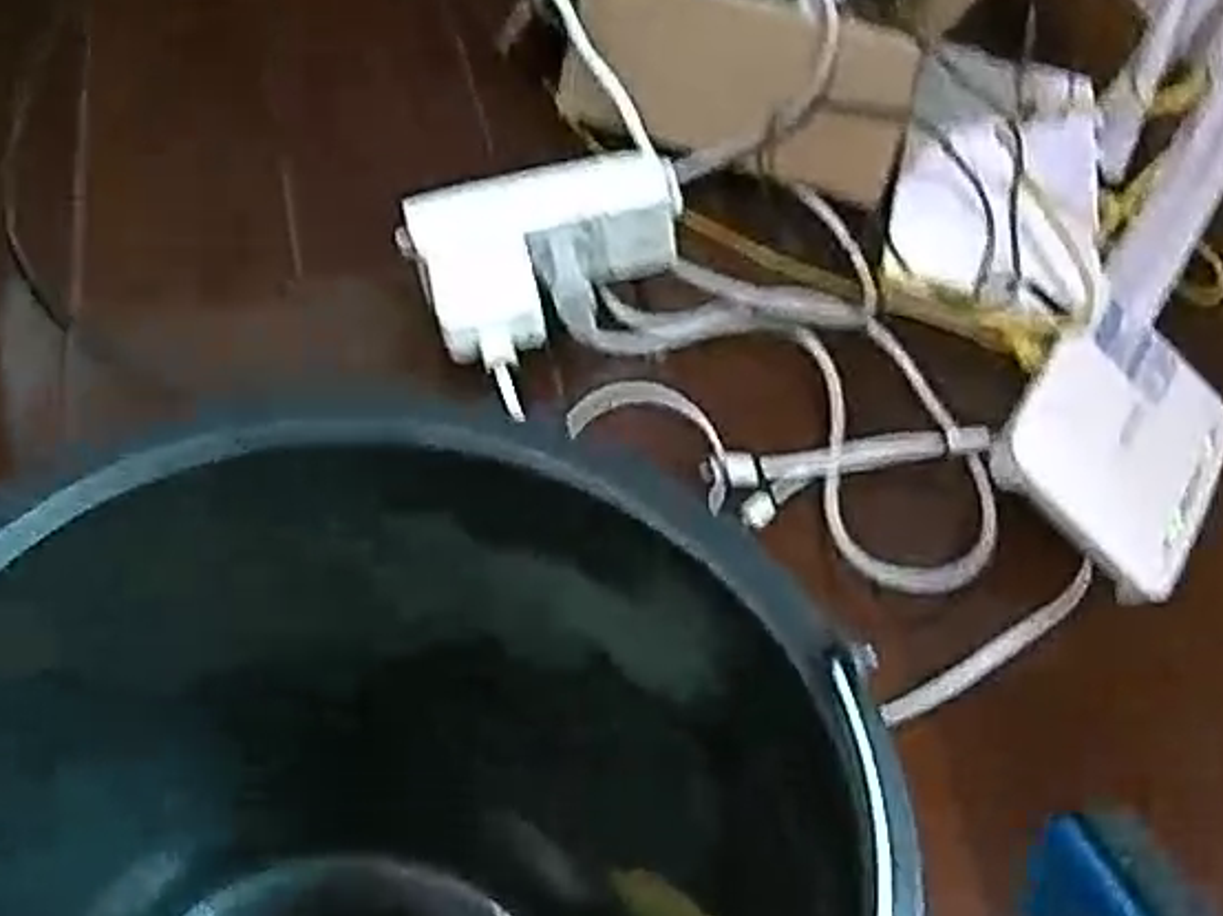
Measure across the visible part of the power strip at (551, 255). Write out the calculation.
True size ≈ 13.0 cm
Endpoints: (427, 287), (676, 225)
Size in pixels = √((676 - 427)² + (287 - 225)²) = 257 px
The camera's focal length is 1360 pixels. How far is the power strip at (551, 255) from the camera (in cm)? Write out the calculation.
Distance = focal length × true size / size in pixels = 1360 × 13.0 / 257 = 68.8 cm
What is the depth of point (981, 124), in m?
0.698
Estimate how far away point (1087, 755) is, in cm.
54.8
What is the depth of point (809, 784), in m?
0.298
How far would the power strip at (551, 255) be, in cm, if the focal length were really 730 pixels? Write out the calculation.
Distance = focal length × true size / size in pixels = 730 × 13.0 / 257 = 36.9 cm
